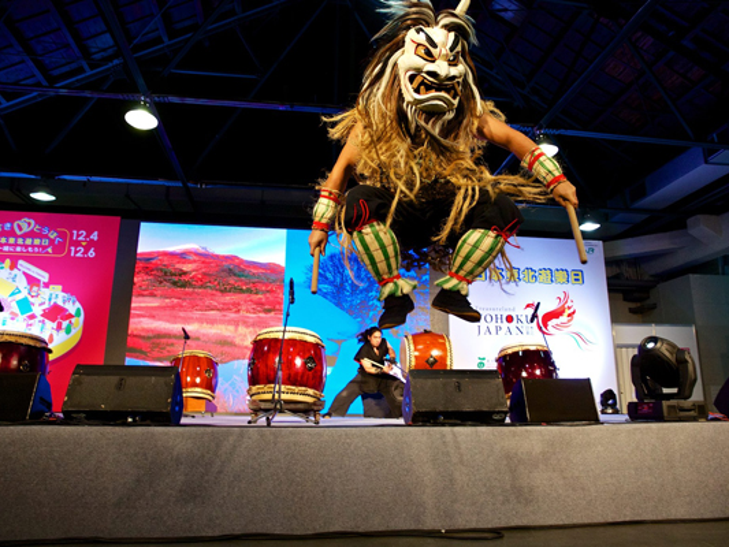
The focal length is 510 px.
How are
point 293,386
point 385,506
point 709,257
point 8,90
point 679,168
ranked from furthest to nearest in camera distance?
point 709,257
point 679,168
point 8,90
point 293,386
point 385,506

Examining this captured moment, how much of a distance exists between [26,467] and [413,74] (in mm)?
1711

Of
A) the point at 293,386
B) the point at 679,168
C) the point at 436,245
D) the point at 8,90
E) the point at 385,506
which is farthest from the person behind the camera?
the point at 679,168

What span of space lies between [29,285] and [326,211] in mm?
6660

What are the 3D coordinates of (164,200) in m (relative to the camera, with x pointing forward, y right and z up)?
(9.10, -3.52, 1.29)

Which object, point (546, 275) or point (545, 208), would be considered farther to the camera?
point (545, 208)

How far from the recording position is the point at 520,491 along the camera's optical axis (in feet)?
5.05

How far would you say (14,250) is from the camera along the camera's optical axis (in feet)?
23.1

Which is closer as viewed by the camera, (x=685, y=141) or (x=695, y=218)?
(x=685, y=141)

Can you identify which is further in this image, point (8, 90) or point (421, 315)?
point (421, 315)

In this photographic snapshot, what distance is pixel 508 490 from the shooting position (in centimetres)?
153

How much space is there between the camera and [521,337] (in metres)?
7.35

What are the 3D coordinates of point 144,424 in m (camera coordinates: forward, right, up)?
(1.53, -0.65, -0.45)

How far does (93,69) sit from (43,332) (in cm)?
350

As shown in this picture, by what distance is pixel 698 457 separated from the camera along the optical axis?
1.67 m

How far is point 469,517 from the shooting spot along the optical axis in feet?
4.92

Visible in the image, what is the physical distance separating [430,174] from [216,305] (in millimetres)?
6031

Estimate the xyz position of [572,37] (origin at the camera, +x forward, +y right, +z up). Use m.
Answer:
(6.27, 2.57, 2.92)

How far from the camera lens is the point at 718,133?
6799 mm

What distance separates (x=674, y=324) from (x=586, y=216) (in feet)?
10.8

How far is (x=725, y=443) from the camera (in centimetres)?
170

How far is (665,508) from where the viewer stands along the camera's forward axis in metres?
1.62

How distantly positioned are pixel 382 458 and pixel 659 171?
8.36 m
